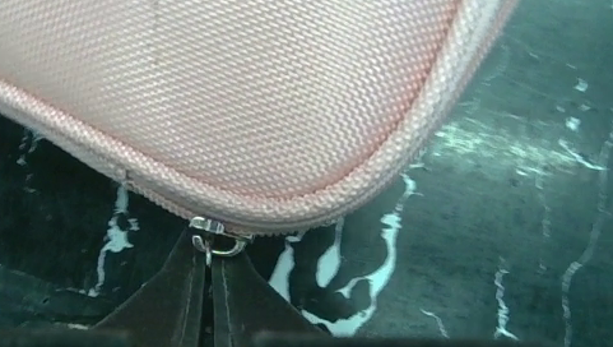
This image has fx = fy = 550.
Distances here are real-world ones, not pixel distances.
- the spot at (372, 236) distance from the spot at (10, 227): 14 centimetres
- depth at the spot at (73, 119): 10 centimetres
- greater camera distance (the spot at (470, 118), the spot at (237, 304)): the spot at (470, 118)
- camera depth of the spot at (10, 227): 20 centimetres
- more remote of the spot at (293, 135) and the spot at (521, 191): the spot at (521, 191)
